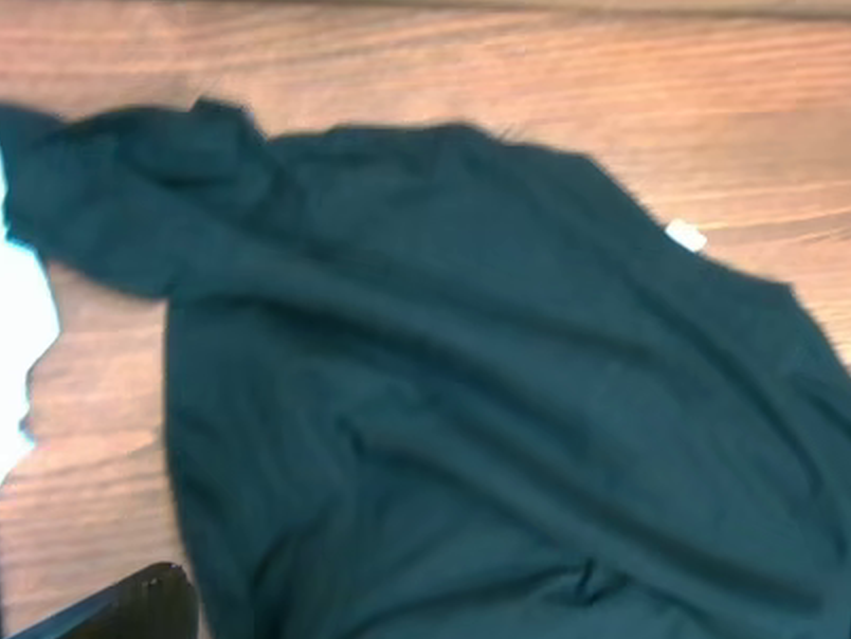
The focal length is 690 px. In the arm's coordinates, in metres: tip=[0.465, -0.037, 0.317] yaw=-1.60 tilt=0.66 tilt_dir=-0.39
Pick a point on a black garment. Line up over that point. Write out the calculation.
Black garment: at (551, 485)
Going straight down, the gripper lands at: (379, 498)
Error right in the image ≈ 0.105 m
Error up in the image ≈ 0.008 m
Image right, in the arm's axes = (cos(yaw), sin(yaw)) = (cos(-1.60), sin(-1.60)) = (-0.029, -1.000)
Image up, in the arm's axes = (-sin(yaw), cos(yaw)) = (1.000, -0.029)
Move = error right × image right + error up × image up = 0.105 × (-0.029, -1.000) + 0.008 × (1.000, -0.029) = (0.005, -0.105) m
Target = tip + move = (0.465, -0.037) + (0.005, -0.105) = (0.470, -0.142) m
Length of the move = √(0.005² + (-0.105)²) = 0.105 m
Lined up before the move (within 0.02 m)? 0.105 ≥ 0.02, so no
